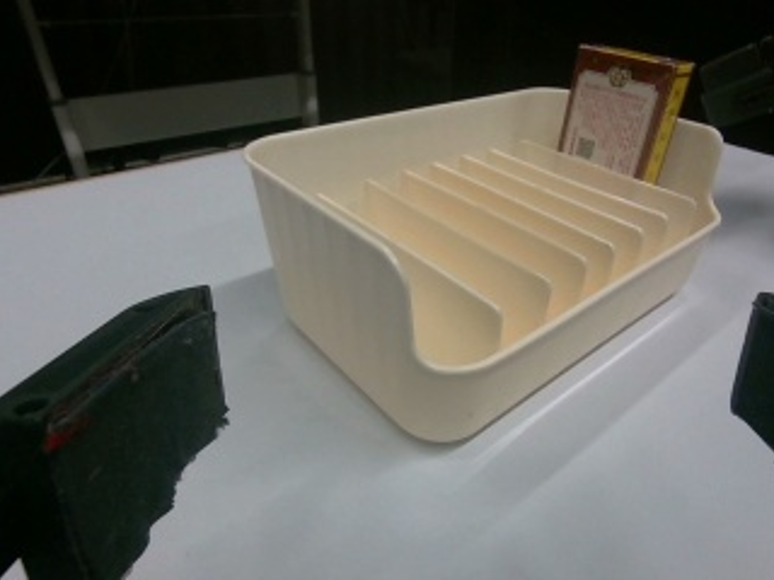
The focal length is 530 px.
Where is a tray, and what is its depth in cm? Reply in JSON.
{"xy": [472, 252], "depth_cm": 24.1}
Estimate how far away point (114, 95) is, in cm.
154.4
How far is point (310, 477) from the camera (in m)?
0.20
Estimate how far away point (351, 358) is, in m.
0.23
